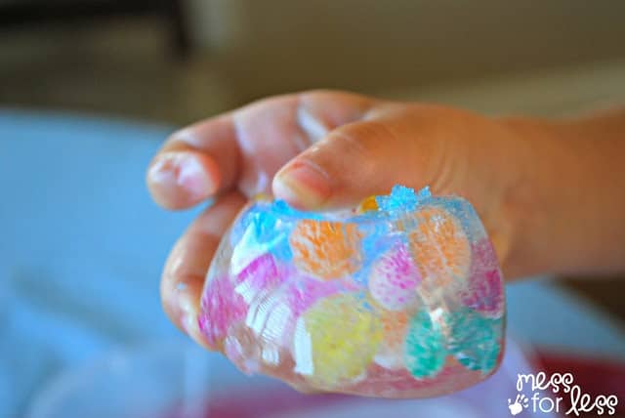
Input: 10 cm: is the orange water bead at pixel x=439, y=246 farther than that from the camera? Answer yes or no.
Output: yes
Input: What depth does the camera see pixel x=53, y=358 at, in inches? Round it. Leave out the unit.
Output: 14
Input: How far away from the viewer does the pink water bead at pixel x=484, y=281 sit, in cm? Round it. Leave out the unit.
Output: 25
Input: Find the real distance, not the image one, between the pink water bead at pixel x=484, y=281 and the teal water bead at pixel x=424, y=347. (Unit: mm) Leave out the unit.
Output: 19
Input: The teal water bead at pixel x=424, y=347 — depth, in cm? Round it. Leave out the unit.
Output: 24
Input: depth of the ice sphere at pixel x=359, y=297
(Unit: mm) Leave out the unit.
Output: 236
